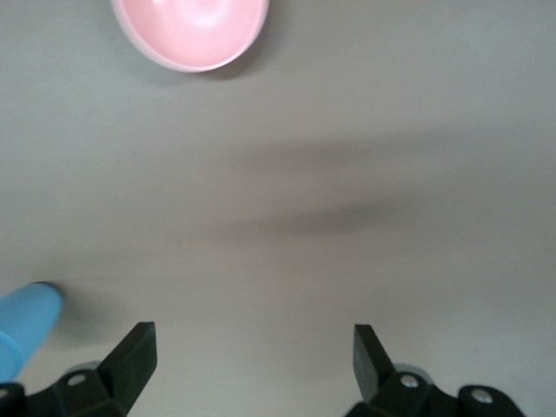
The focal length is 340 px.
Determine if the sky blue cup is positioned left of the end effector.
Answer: Yes.
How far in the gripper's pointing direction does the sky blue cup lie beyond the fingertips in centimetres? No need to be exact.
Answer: Roughly 21 centimetres.
